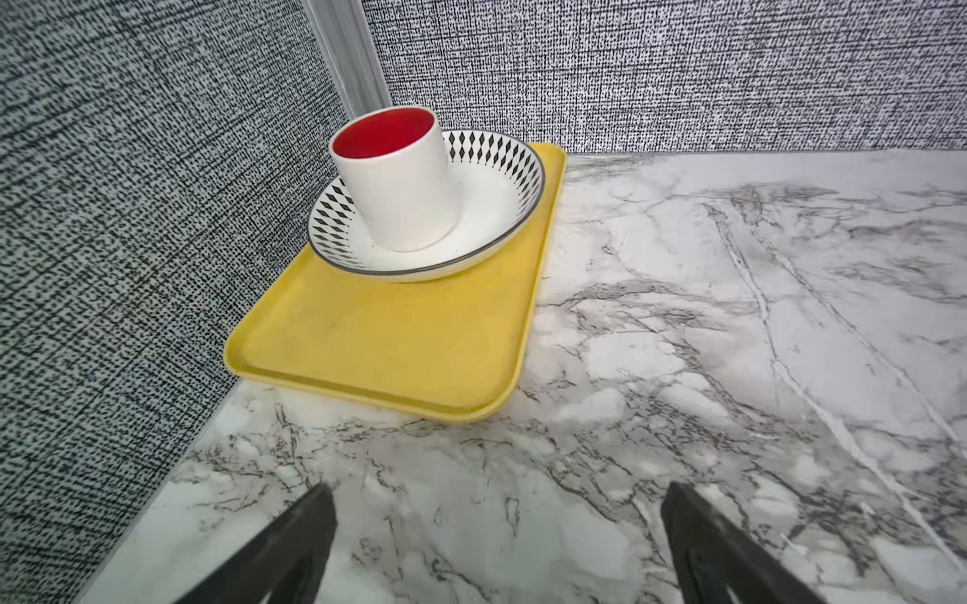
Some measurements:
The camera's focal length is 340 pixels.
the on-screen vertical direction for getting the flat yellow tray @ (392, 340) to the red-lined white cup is up
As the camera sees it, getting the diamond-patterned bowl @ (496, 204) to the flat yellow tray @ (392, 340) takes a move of 7.4 cm left, 10.9 cm down and 6.9 cm back.
